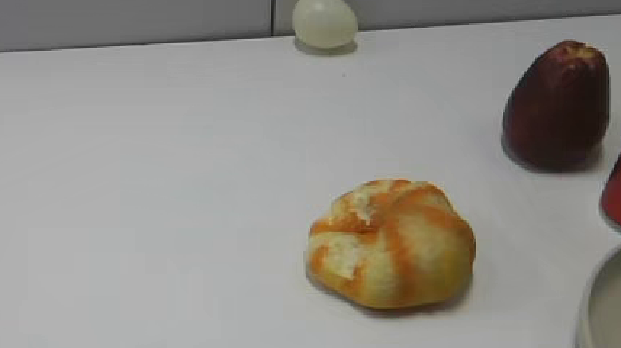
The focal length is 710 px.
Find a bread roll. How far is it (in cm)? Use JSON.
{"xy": [392, 242], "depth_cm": 39.5}
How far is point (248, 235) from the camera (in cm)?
46.6
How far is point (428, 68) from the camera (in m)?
0.608
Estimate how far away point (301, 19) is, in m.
0.620
